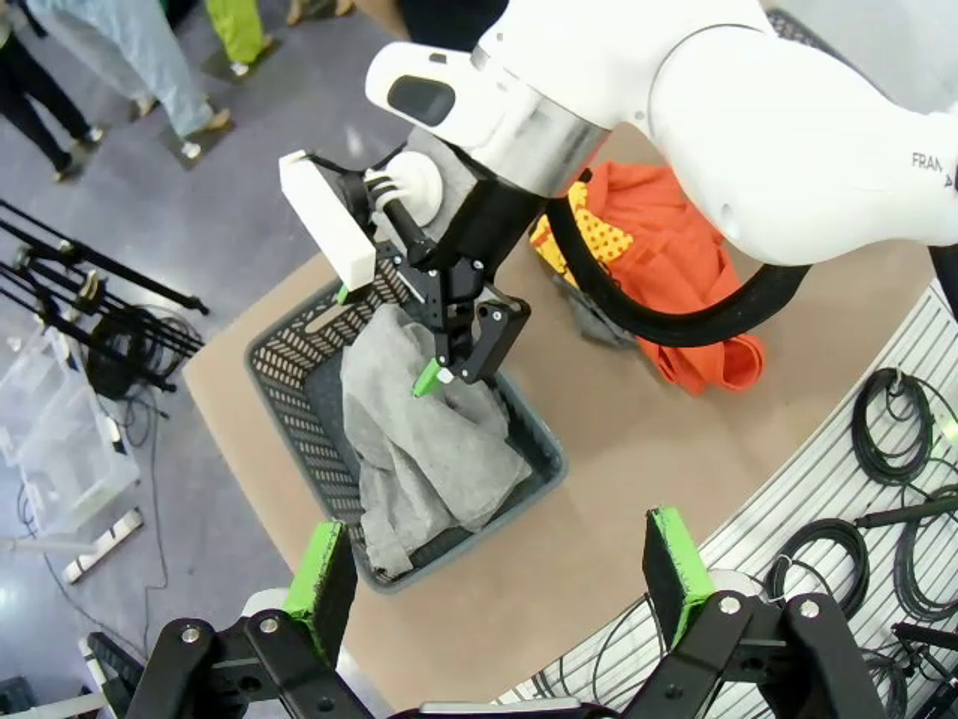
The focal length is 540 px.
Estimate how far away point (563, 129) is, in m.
0.24
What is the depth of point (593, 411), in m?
0.61
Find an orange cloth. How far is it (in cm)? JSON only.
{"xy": [674, 268], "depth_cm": 55.1}
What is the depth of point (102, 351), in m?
1.36
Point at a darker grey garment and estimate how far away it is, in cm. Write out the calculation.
Pixel: (440, 468)
Edges: (368, 325), (454, 524)
Apparent size = √((454 - 368)² + (524 - 325)²) = 217 px
Physical size ≈ 23.5 cm
Distance = focal length · physical size / apparent size = 540 · 23.5 / 217 = 58.5 cm
